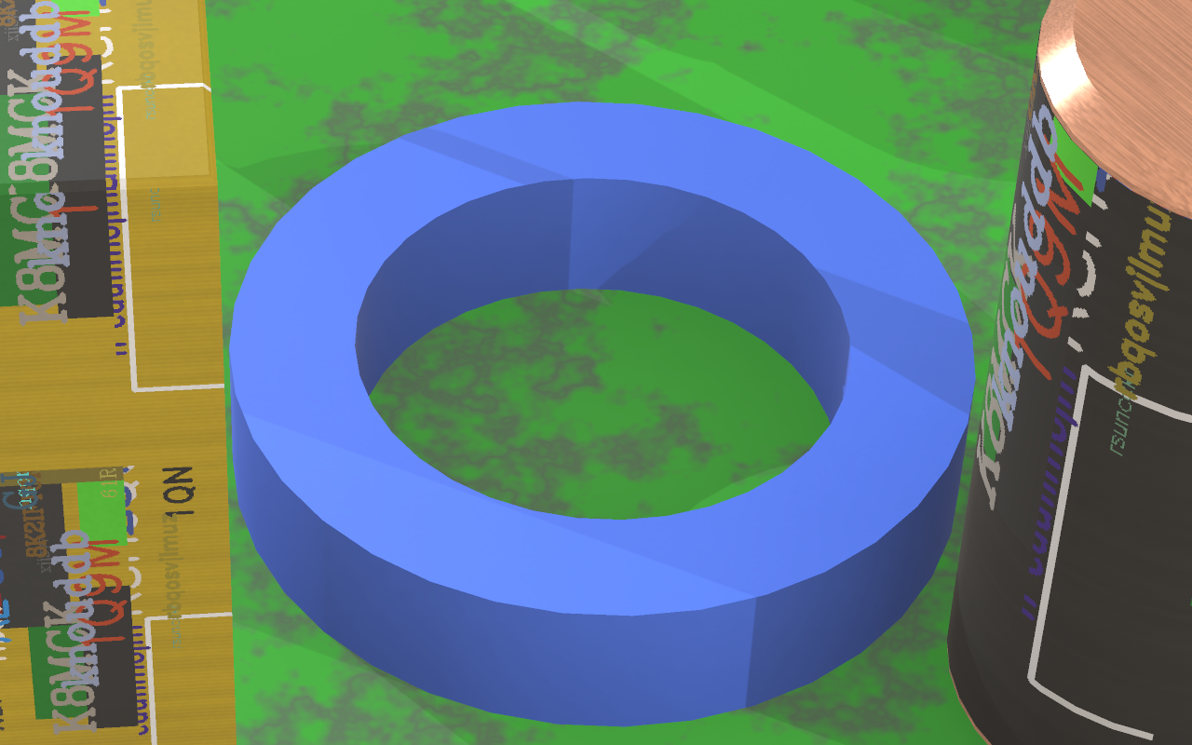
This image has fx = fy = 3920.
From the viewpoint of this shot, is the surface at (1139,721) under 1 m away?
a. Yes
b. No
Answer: a
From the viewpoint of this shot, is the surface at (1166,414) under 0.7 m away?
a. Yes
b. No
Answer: a
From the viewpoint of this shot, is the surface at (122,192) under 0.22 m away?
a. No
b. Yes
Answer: a
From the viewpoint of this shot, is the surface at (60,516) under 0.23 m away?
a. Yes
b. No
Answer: b
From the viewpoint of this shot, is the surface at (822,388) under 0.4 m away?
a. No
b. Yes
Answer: a
